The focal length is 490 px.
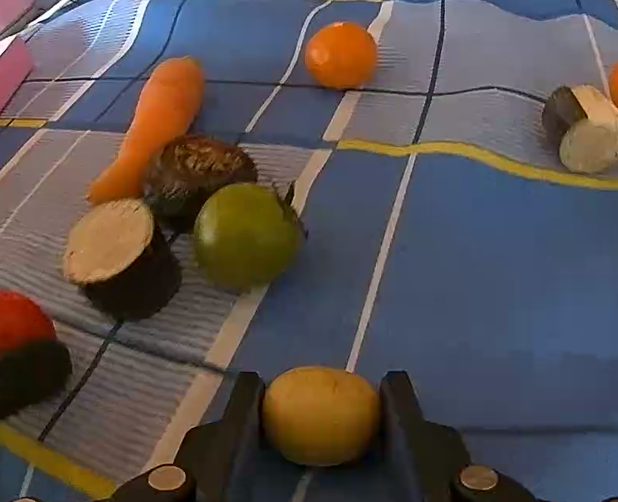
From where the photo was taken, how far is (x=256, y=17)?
28.3 cm

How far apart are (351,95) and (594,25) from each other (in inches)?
6.66

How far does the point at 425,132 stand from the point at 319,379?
0.418 ft

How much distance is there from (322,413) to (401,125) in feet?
0.460

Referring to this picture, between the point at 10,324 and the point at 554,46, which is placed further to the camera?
the point at 554,46

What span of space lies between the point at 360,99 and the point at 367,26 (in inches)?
2.98

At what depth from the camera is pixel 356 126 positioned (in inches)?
8.15

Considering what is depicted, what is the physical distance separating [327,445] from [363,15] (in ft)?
0.842

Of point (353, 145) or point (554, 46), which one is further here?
point (554, 46)

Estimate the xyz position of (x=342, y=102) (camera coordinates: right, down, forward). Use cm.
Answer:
(1.6, -7.0, 22.2)

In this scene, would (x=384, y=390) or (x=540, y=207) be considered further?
(x=540, y=207)

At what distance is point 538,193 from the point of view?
6.54 inches

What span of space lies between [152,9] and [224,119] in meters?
0.150

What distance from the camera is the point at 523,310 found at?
0.444 feet

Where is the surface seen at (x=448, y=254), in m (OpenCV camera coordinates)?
(0.045, 0.001, 0.154)

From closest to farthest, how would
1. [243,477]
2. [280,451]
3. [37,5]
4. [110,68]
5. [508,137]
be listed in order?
[243,477] → [280,451] → [508,137] → [110,68] → [37,5]

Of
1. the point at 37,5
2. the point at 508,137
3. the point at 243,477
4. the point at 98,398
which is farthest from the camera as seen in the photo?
the point at 37,5

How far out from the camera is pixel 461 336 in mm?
134

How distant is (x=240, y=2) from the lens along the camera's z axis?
29.5cm

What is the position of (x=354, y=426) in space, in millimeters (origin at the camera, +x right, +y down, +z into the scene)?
(10, 39, 104)

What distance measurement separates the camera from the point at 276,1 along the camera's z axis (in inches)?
11.57

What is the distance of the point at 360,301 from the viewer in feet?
0.482

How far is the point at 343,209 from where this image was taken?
17.4cm
